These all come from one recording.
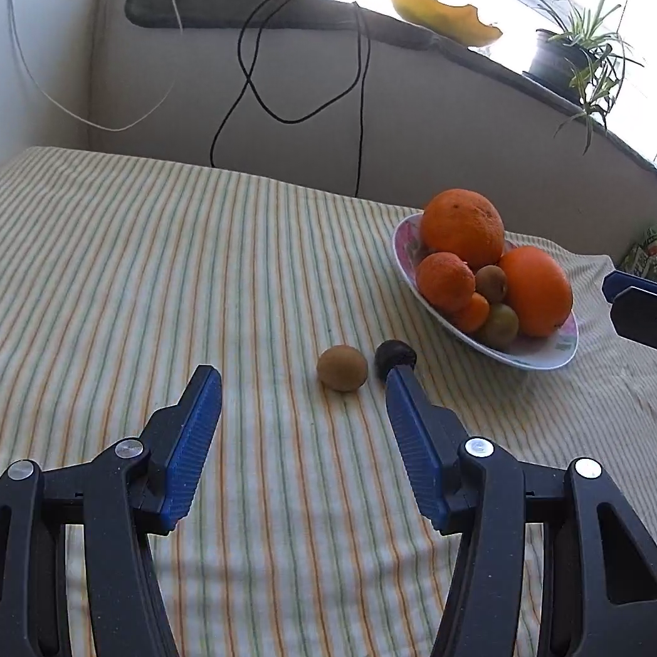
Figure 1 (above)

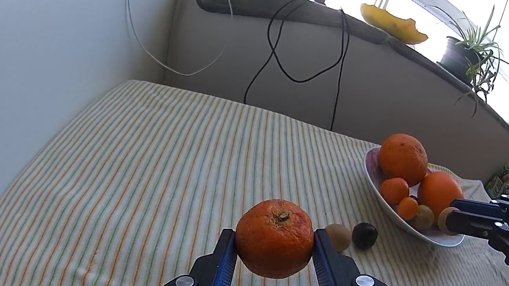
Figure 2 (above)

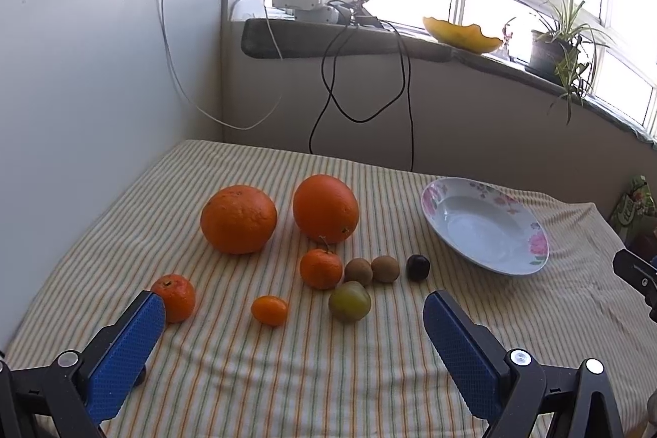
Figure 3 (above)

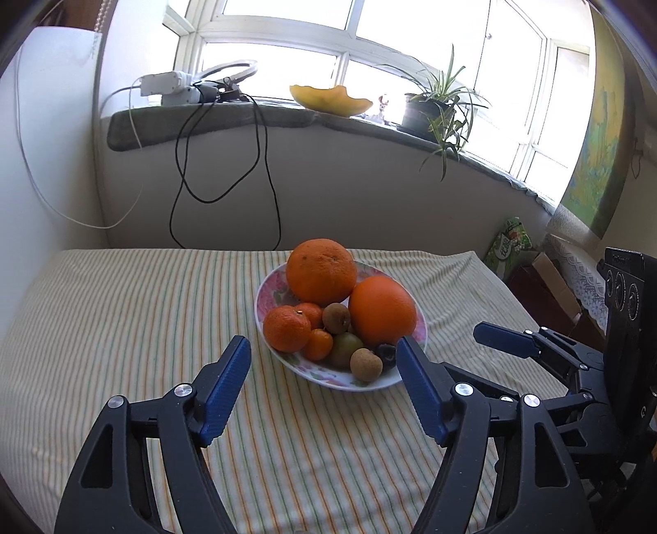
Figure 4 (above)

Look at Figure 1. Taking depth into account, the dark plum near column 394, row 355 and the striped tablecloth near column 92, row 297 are 18 cm apart.
